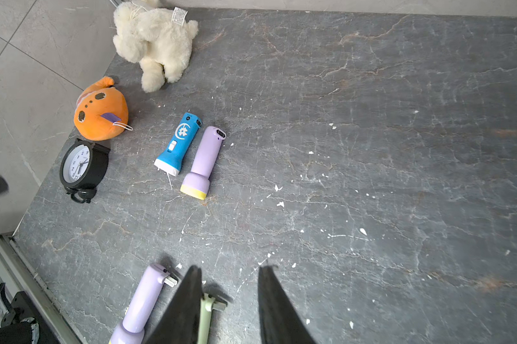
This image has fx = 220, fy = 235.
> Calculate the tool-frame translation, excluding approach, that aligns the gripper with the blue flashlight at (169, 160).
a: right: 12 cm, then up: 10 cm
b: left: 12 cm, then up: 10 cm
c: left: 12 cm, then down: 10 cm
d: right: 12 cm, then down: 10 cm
c
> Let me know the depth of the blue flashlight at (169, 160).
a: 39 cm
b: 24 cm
a
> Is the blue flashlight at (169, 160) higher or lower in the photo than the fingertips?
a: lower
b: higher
b
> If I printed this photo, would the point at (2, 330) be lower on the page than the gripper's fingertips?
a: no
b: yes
b
